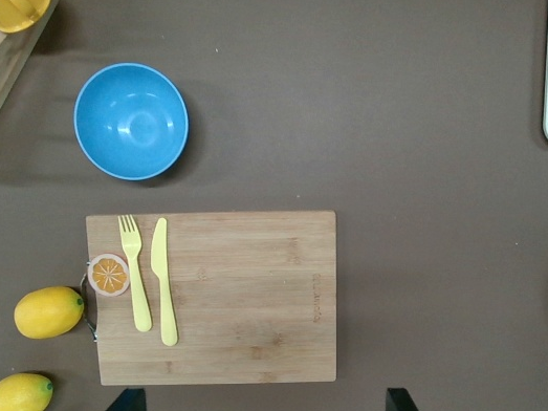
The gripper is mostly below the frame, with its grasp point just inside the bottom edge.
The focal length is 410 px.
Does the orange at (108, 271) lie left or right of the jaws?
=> Left.
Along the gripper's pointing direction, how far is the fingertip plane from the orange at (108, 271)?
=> About 376 mm.
